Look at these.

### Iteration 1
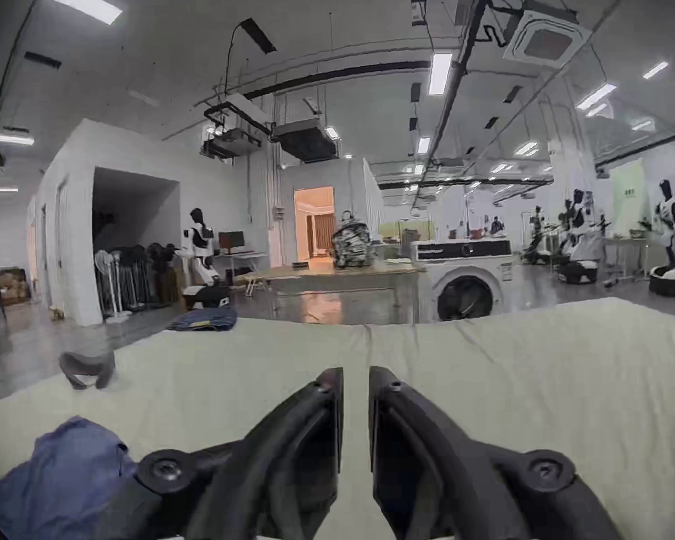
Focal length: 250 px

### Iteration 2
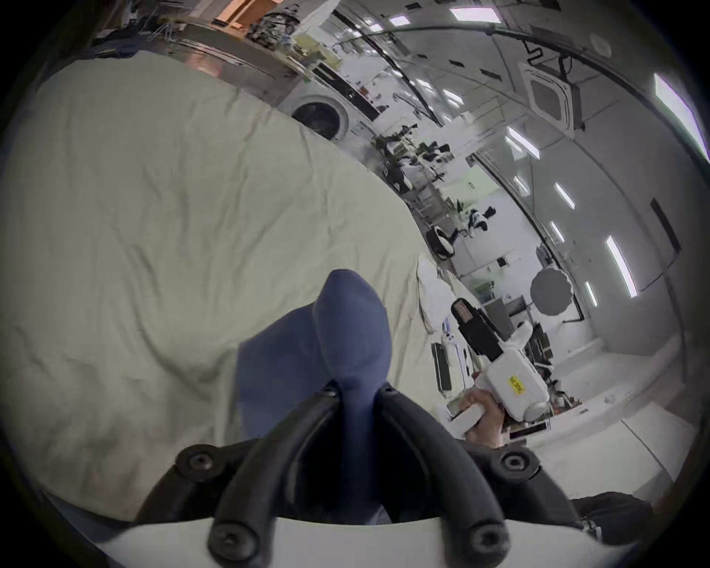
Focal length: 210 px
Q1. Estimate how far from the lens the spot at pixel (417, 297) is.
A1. About 2.3 ft.

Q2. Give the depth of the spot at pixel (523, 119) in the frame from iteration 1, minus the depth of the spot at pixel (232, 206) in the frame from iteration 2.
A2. 16.3 ft.

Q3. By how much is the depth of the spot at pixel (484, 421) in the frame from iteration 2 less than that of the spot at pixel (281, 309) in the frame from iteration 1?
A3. 4.8 ft.

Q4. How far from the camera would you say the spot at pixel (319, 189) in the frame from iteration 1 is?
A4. About 21.4 ft.

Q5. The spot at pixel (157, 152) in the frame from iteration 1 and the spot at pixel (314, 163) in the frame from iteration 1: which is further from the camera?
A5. The spot at pixel (314, 163) in the frame from iteration 1.

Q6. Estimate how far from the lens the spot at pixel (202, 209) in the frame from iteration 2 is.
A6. About 0.8 ft.

